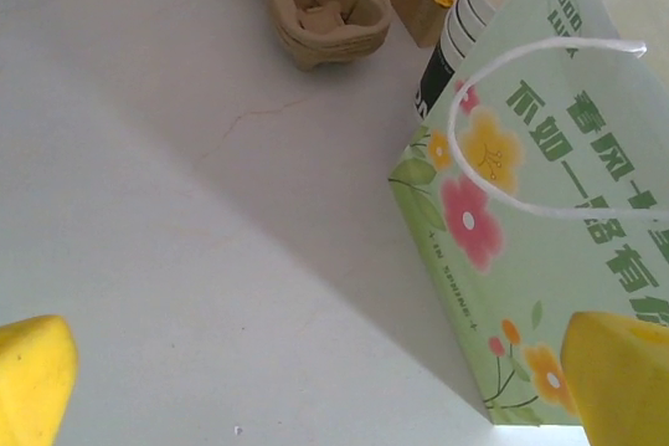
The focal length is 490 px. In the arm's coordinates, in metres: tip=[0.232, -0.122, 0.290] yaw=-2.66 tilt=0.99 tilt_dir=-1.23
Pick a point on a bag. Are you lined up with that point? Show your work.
Bag: pixel (550, 195)
Where the gripper would land, going straight down: (236, 414)
Offset right in the image ≈ 0.146 m
Offset up in the image ≈ 0.093 m
Image right, in the arm's axes = (cos(yaw), sin(yaw)) = (cos(-2.66), sin(-2.66)) = (-0.886, -0.463)
Image up, in the arm's axes = (-sin(yaw), cos(yaw)) = (0.463, -0.886)
Move = offset right * image right + offset up * image up = 0.146 * (-0.886, -0.463) + 0.093 * (0.463, -0.886) = (-0.086, -0.150) m
New position = tip + move = (0.232, -0.122) + (-0.086, -0.150) = (0.146, -0.272) m
Distance to move = sqrt((-0.086)^2 + (-0.150)^2) = 0.173 m
Lined up (within 0.02 m)? 0.173 >= 0.02, so no
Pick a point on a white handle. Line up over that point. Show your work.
White handle: pixel (636, 47)
Where the gripper would land, going straight down: (236, 414)
Offset right in the image ≈ 0.124 m
Offset up in the image ≈ 0.108 m
Image right, in the arm's axes = (cos(yaw), sin(yaw)) = (cos(-2.66), sin(-2.66)) = (-0.886, -0.463)
Image up, in the arm's axes = (-sin(yaw), cos(yaw)) = (0.463, -0.886)
Move = offset right * image right + offset up * image up = 0.124 * (-0.886, -0.463) + 0.108 * (0.463, -0.886) = (-0.060, -0.153) m
New position = tip + move = (0.232, -0.122) + (-0.060, -0.153) = (0.172, -0.275) m
Distance to move = sqrt((-0.060)^2 + (-0.153)^2) = 0.164 m
Lined up before the move (within 0.02 m)? 0.164 >= 0.02, so no
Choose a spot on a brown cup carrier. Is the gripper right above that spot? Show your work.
Brown cup carrier: pixel (329, 9)
Where the gripper would land, going straight down: (236, 414)
Offset right in the image ≈ 0.063 m
Offset up in the image ≈ 0.352 m
Image right, in the arm's axes = (cos(yaw), sin(yaw)) = (cos(-2.66), sin(-2.66)) = (-0.886, -0.463)
Image up, in the arm's axes = (-sin(yaw), cos(yaw)) = (0.463, -0.886)
Move = offset right * image right + offset up * image up = 0.063 * (-0.886, -0.463) + 0.352 * (0.463, -0.886) = (0.107, -0.341) m
New position = tip + move = (0.232, -0.122) + (0.107, -0.341) = (0.339, -0.463) m
Distance to move = sqrt(0.107^2 + (-0.341)^2) = 0.357 m
Lined up (within 0.02 m)? 0.357 >= 0.02, so no
